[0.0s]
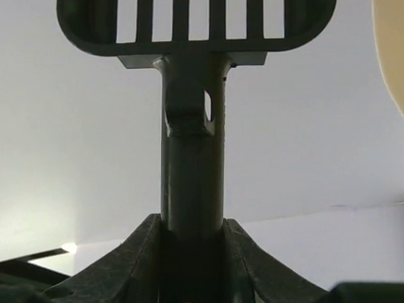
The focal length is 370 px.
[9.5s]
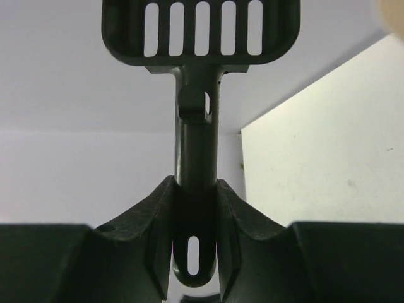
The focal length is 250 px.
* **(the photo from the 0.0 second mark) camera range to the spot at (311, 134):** 60.7 cm
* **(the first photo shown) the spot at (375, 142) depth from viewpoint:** 64.9 cm
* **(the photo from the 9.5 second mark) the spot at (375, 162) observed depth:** 45.5 cm
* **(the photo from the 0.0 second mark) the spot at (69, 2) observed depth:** 13.7 cm
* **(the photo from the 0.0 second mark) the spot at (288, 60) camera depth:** 43.8 cm
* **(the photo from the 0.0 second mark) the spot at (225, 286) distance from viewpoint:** 11.5 cm
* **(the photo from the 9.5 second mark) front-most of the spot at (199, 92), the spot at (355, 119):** The spot at (199, 92)
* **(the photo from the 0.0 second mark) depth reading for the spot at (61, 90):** 45.9 cm
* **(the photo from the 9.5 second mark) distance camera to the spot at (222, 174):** 102.0 cm
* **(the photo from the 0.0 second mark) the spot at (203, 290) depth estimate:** 12.1 cm
